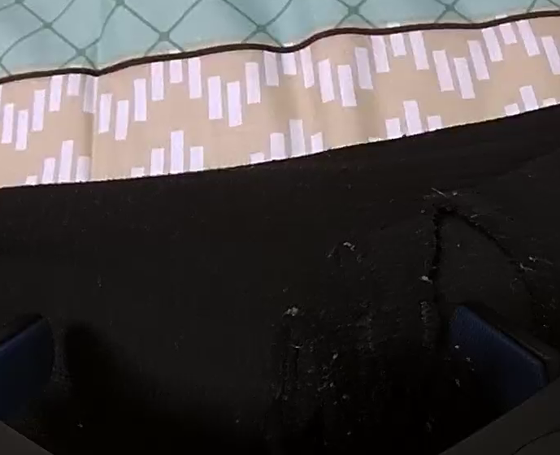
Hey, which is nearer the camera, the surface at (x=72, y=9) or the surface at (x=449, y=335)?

The surface at (x=449, y=335)

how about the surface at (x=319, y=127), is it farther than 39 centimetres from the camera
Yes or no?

No

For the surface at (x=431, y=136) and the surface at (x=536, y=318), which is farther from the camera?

The surface at (x=431, y=136)

